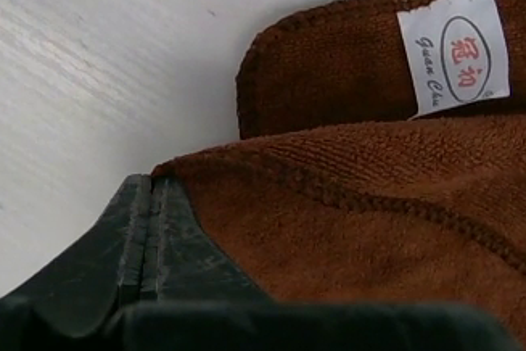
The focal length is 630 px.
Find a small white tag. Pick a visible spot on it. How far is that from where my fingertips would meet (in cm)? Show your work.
Where the fingertips would meet: pixel (155, 188), depth ≈ 14.9 cm
Small white tag: pixel (456, 47), depth ≈ 16.3 cm
Forward = object depth − fingertip depth = 16.3 − 14.9 = 1.4 cm
Right of the fingertips ≈ 7.8 cm
Down from the fingertips ≈ -3.5 cm
Total distance = √(forward² + right² + down²) = √(1.4² + 7.8² + (-3.5)²) = 8.7 cm
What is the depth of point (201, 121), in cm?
18.6
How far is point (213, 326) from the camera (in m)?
0.033
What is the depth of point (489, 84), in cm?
16.5
